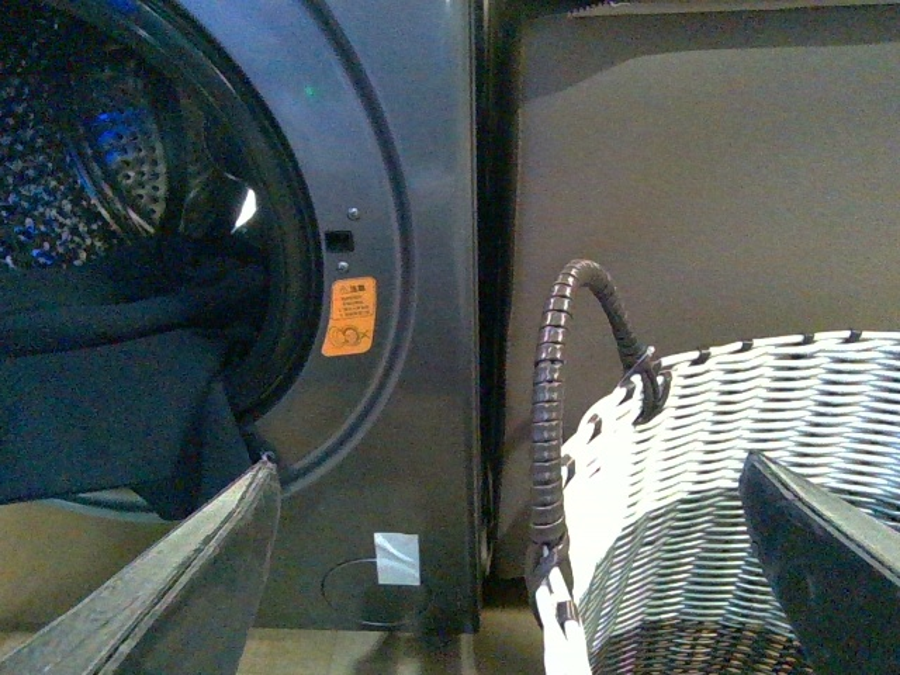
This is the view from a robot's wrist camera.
[request] For someone facing the lens head-on, which arm, right or left, would have to reach across their body to touch the washing machine at column 307, row 123?
[reply] left
[request] After exchanging the two side halves of this picture, would the left half contain the part of the woven basket at column 644, row 542?
[reply] yes
[request] If this image were split down the middle into two tiles, which tile would lack the part of the woven basket at column 644, row 542, left or right?
[reply] left
